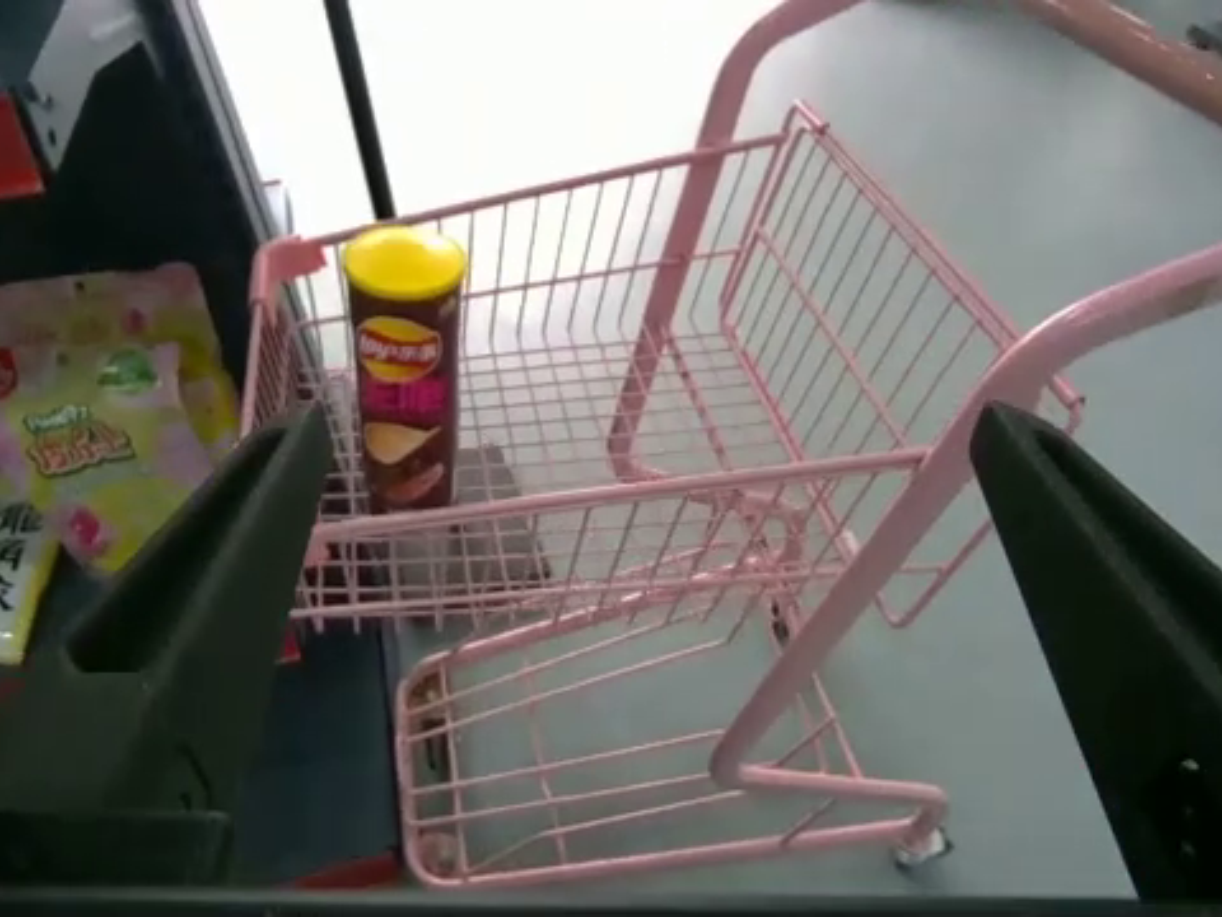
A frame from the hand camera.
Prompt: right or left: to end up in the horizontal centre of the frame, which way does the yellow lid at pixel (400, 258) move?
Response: right

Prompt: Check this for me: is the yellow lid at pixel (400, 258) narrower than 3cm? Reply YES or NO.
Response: NO

